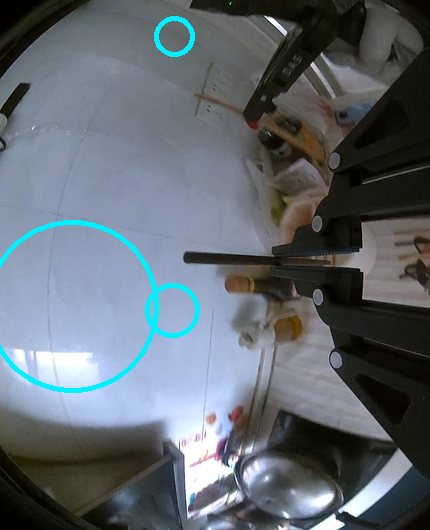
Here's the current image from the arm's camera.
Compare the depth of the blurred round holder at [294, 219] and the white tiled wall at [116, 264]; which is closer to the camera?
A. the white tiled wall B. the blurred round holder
A
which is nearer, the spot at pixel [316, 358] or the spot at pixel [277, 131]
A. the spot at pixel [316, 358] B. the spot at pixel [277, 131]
B
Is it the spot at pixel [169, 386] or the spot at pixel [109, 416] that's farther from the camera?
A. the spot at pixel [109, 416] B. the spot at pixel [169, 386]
B
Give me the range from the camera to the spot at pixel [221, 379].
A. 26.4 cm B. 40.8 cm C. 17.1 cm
B
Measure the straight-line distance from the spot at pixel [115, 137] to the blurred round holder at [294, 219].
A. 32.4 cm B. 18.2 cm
A
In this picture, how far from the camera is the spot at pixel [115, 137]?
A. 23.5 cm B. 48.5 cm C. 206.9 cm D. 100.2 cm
A
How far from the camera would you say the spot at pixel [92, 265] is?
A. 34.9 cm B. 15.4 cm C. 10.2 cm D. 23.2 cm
D
